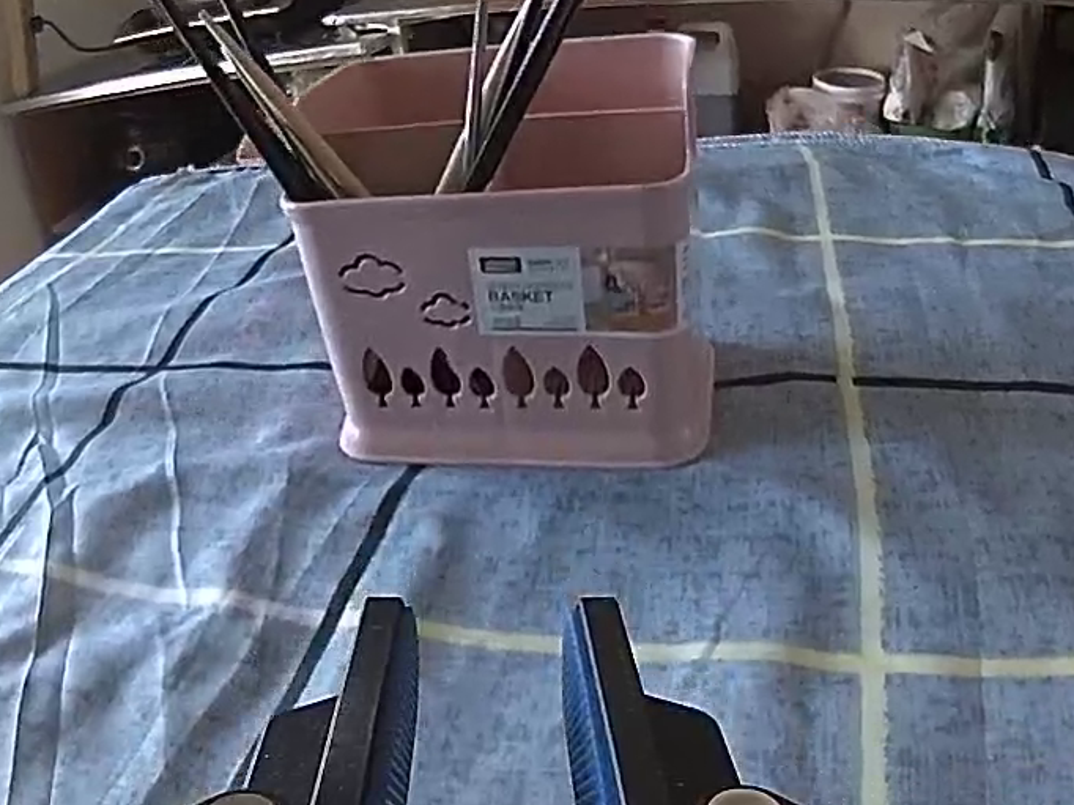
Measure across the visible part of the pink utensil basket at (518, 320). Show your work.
Physical span ~ 13.8 cm
Opposite edges: (306, 270), (686, 249)
Span in pixels = sqrt((686 - 306)**2 + (270 - 249)**2) = 381 px
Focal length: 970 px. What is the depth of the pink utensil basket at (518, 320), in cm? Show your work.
Depth = focal length * physical span / span in pixels = 970 * 13.8 / 381 = 35.1 cm
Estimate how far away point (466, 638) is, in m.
0.29
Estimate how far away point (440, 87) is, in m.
0.40
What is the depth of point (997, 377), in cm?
36.3
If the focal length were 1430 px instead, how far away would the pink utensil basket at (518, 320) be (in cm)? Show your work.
Depth = focal length * physical span / span in pixels = 1430 * 13.8 / 381 = 51.8 cm
